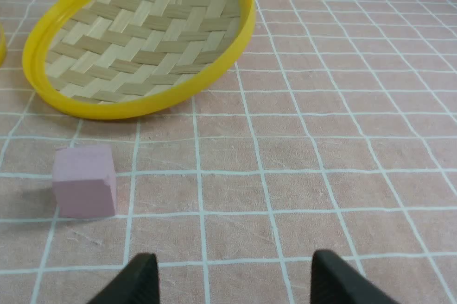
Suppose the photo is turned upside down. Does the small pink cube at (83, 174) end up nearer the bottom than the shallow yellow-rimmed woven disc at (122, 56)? no
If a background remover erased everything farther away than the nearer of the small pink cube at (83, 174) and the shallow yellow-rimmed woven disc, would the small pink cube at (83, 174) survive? yes
